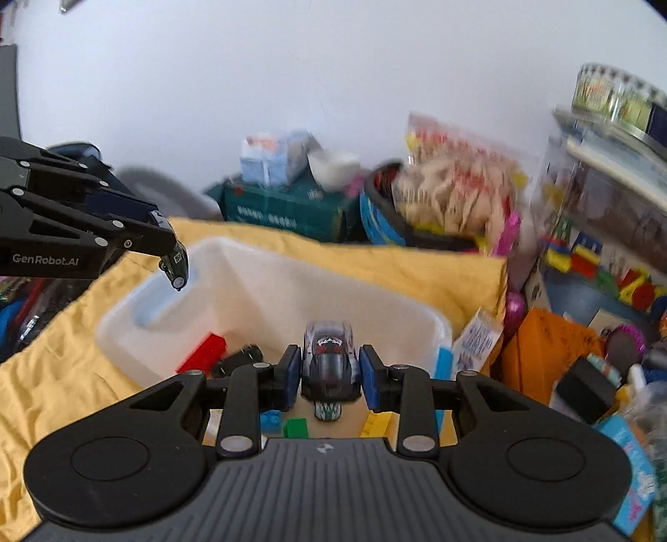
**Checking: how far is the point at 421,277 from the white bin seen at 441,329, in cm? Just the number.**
18.8

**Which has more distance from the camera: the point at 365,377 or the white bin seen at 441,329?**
white bin seen at 441,329

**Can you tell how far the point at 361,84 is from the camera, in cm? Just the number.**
55.0

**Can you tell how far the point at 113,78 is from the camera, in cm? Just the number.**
71.5

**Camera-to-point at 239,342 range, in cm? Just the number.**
37.9

